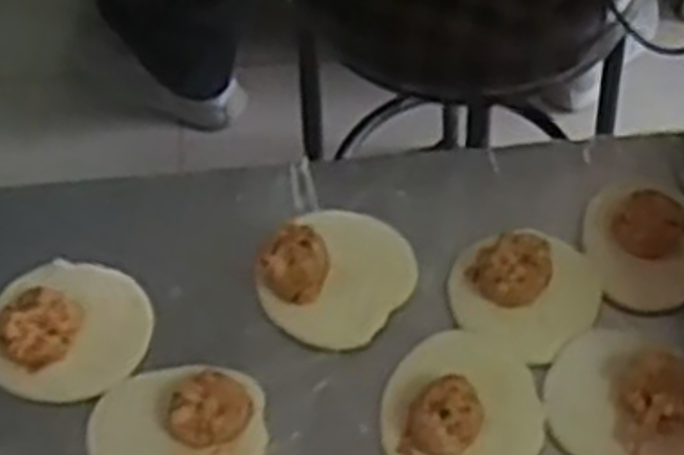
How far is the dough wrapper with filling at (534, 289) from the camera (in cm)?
64.7
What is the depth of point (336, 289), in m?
0.626
